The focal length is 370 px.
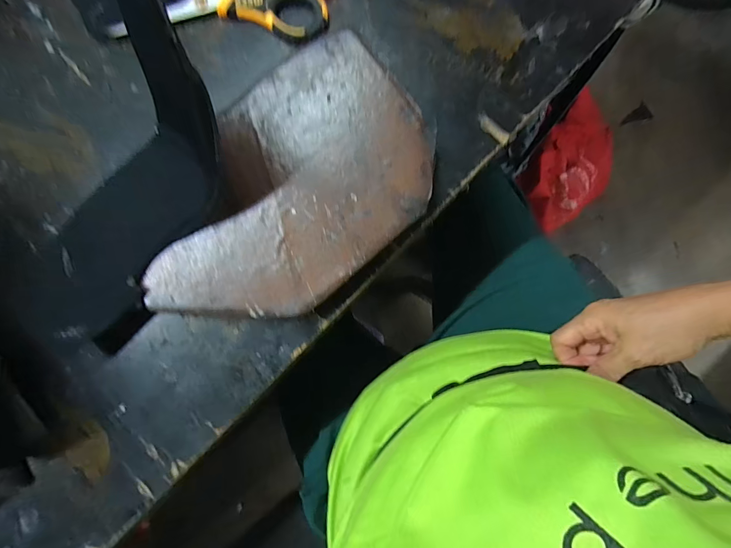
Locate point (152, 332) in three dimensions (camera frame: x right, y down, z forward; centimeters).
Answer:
(-18.5, 5.1, 32.1)

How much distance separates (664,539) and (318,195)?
0.28m

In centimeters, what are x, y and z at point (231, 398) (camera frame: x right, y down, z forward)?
(-11.6, 10.7, 31.8)

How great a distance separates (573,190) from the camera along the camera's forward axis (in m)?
0.83

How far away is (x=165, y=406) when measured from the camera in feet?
1.05

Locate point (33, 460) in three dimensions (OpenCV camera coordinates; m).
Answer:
(-0.286, 0.161, 0.319)

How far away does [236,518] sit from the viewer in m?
1.07

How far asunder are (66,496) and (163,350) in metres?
0.15

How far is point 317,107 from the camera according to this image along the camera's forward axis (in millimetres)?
304

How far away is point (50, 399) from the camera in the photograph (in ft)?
1.06

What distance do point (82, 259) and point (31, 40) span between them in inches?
8.38

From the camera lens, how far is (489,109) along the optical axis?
1.039 ft

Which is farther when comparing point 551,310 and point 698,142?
point 698,142

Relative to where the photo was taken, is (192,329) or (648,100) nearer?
(192,329)

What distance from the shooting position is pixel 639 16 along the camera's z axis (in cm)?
37.4

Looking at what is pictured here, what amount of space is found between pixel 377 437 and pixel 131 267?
25.3cm

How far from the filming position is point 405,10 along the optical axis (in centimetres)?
32.1

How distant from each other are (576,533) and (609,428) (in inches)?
2.50

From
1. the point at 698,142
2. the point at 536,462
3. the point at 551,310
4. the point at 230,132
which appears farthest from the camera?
the point at 698,142

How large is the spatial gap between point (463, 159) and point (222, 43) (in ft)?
0.77

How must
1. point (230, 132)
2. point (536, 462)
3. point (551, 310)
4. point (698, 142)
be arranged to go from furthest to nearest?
point (698, 142) → point (551, 310) → point (230, 132) → point (536, 462)

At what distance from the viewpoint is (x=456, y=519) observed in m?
0.20

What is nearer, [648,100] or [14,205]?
[14,205]
